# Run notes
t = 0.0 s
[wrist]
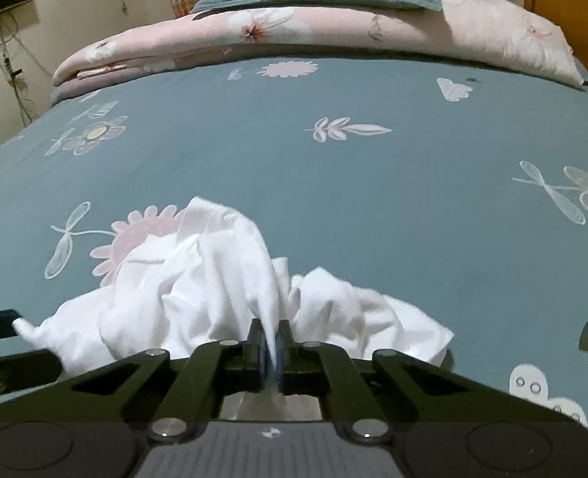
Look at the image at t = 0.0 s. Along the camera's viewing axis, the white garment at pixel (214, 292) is 5 inches out.
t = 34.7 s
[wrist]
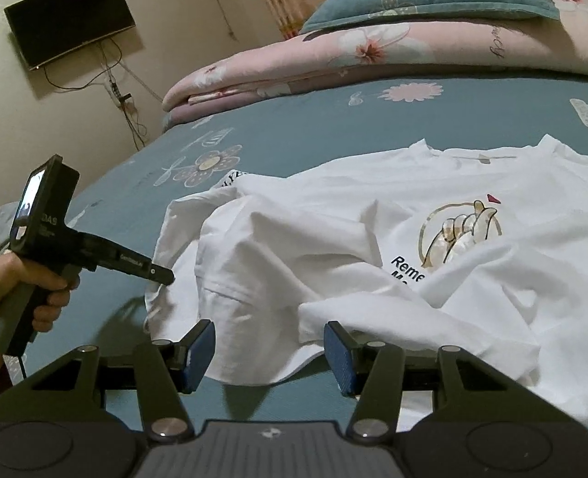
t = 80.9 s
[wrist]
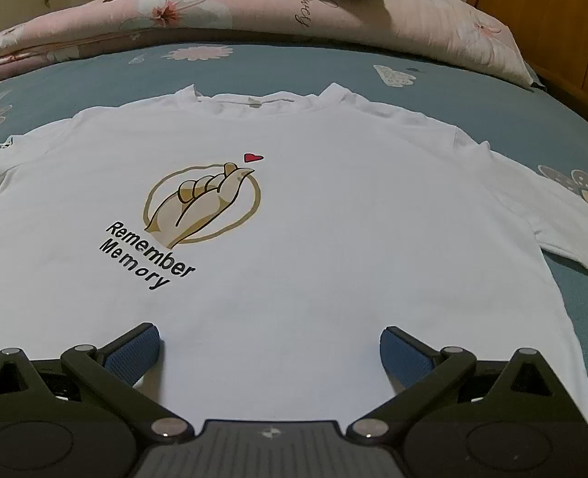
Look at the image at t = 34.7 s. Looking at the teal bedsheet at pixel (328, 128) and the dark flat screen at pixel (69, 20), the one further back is the dark flat screen.
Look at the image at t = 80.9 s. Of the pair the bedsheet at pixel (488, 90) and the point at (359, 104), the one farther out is the bedsheet at pixel (488, 90).
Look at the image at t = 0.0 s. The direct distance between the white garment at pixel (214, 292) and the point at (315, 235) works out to 7 inches.
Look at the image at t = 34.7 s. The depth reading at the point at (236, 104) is 45 inches.
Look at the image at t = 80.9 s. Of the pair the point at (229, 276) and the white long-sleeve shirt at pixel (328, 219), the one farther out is the white long-sleeve shirt at pixel (328, 219).
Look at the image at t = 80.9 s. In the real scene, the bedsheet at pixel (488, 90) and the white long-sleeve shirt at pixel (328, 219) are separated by 22 inches, point to point.
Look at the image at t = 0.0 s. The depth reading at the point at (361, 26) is 29 inches.
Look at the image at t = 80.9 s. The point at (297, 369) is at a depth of 5 inches.
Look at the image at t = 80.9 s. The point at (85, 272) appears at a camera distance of 7 inches.
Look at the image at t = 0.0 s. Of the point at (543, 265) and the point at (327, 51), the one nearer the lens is the point at (543, 265).
